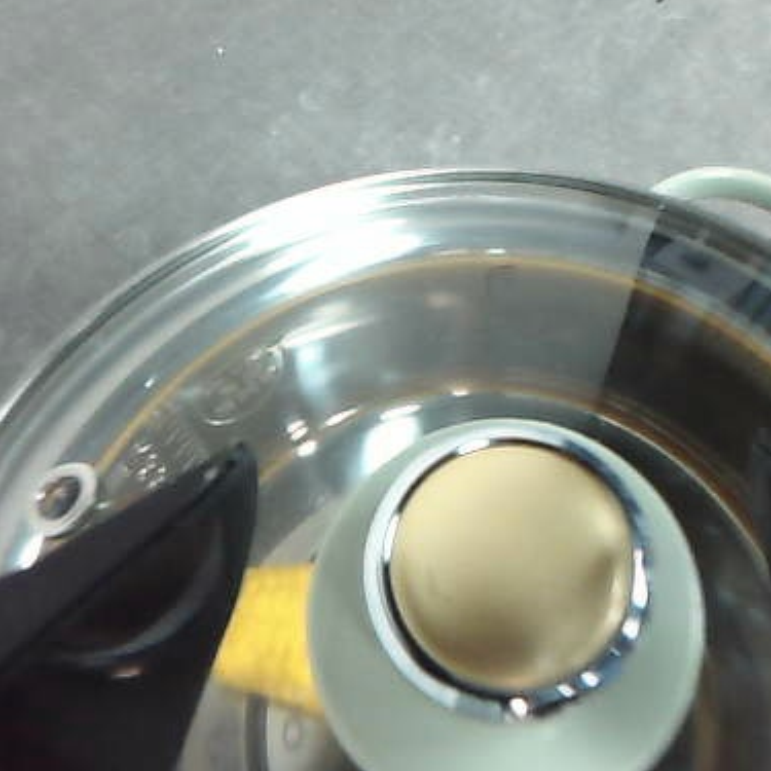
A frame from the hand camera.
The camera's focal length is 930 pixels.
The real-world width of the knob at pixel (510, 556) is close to 3.9 cm.
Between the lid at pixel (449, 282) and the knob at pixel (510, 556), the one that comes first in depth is the knob.
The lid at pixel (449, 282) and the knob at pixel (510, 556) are 12.1 cm apart.
